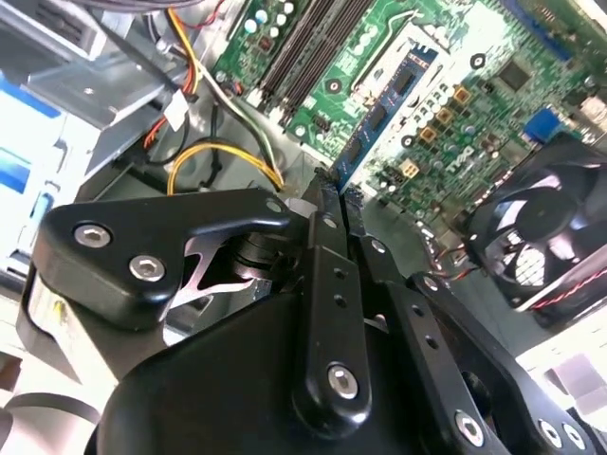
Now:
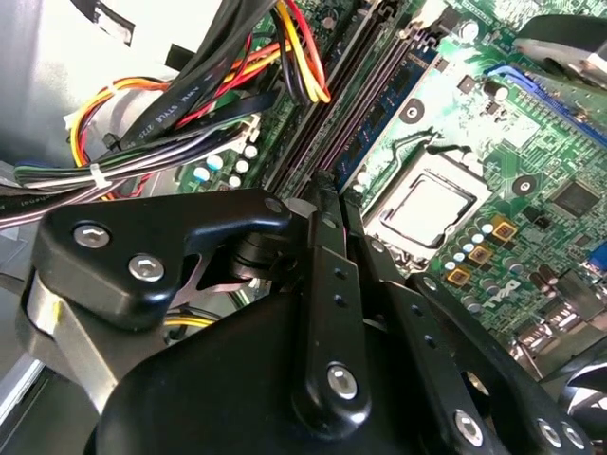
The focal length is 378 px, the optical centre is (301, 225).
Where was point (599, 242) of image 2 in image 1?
[531, 116]
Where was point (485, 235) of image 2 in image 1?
[448, 99]
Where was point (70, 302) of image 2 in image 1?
on the gripper
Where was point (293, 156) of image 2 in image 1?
[317, 18]
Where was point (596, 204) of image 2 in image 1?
[527, 81]
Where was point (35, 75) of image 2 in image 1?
out of view
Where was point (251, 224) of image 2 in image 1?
on the gripper
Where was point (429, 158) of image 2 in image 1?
[411, 28]
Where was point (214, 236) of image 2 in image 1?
on the gripper
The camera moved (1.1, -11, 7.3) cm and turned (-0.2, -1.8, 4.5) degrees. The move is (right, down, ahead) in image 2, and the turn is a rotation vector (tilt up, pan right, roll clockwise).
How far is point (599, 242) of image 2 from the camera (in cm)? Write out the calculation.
In image 1: (531, 116)
Lens distortion: small
With the camera's turn undone = (531, 116) rotated by (0.2, 1.8, -4.5) degrees = (538, 94)
Disparity in y = 94 − 242 = -148 px
Pixels from centre = 94 − 225 = -131 px
Depth = (focal length × move down − pixels from centre × move ahead) ÷ disparity = (378 × (-11) − (-131) × 7.3) ÷ (-148) = (-4158 − (-956.3)) ÷ (-148) = -3201.7 ÷ (-148) = 21.6 cm
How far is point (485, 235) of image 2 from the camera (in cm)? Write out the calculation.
In image 1: (448, 99)
Lens distortion: small
With the camera's turn undone = (448, 99) rotated by (0.2, 1.8, -4.5) degrees = (451, 84)
Disparity in y = 84 − 235 = -151 px
Pixels from centre = 84 − 225 = -141 px
Depth = (focal length × move down − pixels from centre × move ahead) ÷ disparity = (378 × (-11) − (-141) × 7.3) ÷ (-151) = (-4158 − (-1029.3)) ÷ (-151) = -3128.7 ÷ (-151) = 20.7 cm
